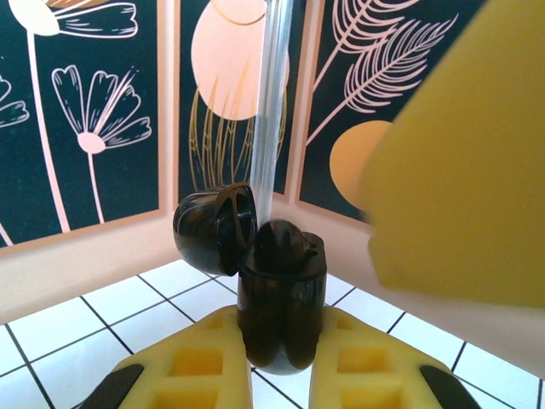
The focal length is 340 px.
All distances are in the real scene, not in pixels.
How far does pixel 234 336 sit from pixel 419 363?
3.7 centimetres

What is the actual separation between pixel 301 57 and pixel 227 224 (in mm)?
707

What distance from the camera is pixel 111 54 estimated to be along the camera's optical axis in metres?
0.492

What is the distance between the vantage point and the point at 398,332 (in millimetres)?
546

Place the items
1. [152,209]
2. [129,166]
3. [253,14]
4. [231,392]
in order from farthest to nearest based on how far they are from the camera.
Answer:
[253,14] > [152,209] > [129,166] > [231,392]

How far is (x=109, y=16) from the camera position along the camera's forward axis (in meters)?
0.473

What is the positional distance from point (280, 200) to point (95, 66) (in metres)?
0.478

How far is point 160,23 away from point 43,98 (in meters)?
0.215

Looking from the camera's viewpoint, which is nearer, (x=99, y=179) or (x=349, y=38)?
(x=99, y=179)

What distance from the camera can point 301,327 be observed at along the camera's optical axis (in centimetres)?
7.2

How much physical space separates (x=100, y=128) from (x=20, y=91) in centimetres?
10.9

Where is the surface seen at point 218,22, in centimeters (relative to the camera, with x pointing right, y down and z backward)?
(-9.6, -33.8, -61.5)

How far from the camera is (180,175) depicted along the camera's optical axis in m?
0.653

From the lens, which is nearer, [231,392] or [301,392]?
[231,392]

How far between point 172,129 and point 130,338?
0.354 meters

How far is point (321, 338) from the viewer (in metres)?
0.071

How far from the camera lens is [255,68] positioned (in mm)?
722

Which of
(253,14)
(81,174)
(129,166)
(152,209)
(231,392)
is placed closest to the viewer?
(231,392)

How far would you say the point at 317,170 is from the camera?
2.431 ft

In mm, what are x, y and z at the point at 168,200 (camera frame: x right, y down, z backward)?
(-197, -11, -647)

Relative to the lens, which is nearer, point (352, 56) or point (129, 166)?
point (129, 166)

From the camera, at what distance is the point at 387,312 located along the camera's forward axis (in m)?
0.595

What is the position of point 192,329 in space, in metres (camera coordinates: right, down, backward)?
(-0.017, 0.027, -0.075)
